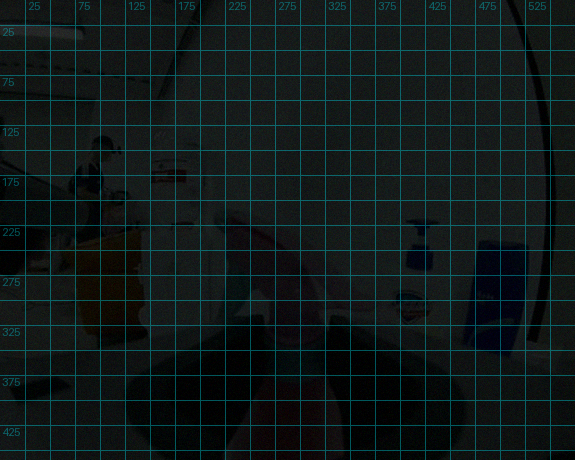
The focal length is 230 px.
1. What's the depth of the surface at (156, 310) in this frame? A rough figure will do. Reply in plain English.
From the viewpoint of this photo, the surface at (156, 310) is 88 centimetres away.
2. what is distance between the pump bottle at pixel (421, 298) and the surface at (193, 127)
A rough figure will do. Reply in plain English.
Taking depth into account, the pump bottle at pixel (421, 298) and the surface at (193, 127) are 146 centimetres apart.
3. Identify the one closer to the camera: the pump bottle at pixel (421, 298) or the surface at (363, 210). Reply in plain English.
Between the pump bottle at pixel (421, 298) and the surface at (363, 210), the one that comes first in depth is the pump bottle at pixel (421, 298).
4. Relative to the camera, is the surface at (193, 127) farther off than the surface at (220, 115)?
Yep
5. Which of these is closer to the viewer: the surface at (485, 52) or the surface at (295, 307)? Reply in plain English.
Checking the surface at (485, 52) against the surface at (295, 307), the one with less depth is the surface at (295, 307).
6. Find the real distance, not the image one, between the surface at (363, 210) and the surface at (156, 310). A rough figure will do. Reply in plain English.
The distance from the surface at (363, 210) to the surface at (156, 310) is 91 centimetres.
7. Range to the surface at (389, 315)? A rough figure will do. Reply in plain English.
The surface at (389, 315) appears at a camera distance of 25 centimetres.
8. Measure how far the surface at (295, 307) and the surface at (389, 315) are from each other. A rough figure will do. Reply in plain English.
The distance from the surface at (295, 307) to the surface at (389, 315) is 20 centimetres.
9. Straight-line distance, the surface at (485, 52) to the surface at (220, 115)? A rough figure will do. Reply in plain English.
The straight-line distance between the surface at (485, 52) and the surface at (220, 115) is 95 centimetres.
